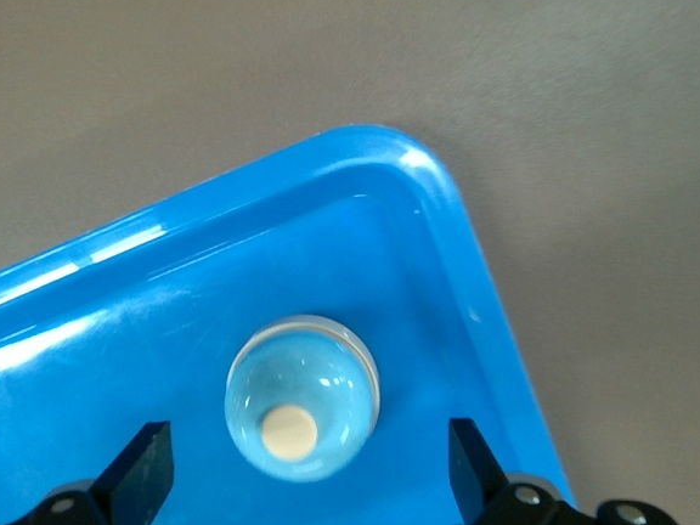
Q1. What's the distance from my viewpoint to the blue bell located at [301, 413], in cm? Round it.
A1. Roughly 17 centimeters.

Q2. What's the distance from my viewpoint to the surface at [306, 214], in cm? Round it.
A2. Roughly 20 centimeters.

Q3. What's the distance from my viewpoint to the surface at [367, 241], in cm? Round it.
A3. Roughly 20 centimeters.

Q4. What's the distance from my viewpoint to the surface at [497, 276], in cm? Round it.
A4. Roughly 20 centimeters.

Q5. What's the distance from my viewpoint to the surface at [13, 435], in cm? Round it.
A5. Roughly 22 centimeters.

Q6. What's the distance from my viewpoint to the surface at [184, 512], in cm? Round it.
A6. Roughly 22 centimeters.

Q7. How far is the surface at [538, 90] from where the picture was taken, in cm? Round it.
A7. Roughly 19 centimeters.

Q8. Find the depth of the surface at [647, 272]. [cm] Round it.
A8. Roughly 20 centimeters.

